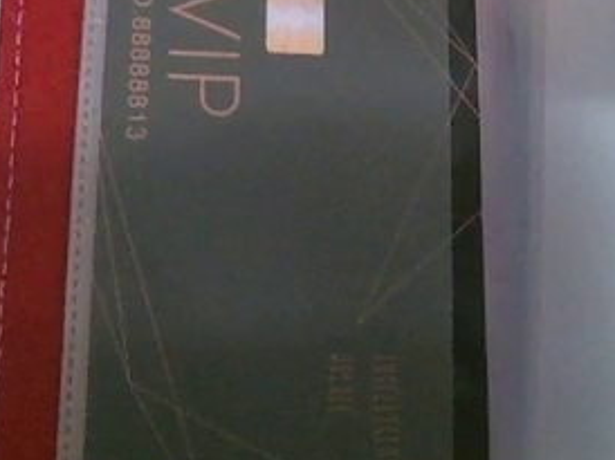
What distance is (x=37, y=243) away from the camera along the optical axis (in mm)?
122

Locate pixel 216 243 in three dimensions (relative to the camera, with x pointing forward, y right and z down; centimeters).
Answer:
(12.2, -1.3, 0.2)

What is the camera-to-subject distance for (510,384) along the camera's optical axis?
122 mm

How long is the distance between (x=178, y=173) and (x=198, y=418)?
33mm

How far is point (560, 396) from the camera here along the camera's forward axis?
0.12 meters

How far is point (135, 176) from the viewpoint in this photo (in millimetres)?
123

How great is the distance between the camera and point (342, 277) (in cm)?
12.3

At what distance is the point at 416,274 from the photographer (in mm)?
124

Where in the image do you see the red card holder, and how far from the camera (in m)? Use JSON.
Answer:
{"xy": [19, 281], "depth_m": 0.121}

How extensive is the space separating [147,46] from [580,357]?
75mm

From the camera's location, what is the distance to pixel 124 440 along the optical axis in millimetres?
120

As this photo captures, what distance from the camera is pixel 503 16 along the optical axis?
0.13 meters

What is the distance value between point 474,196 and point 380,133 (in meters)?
0.02

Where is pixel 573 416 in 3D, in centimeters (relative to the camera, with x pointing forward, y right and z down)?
(12.0, 3.6, 2.5)
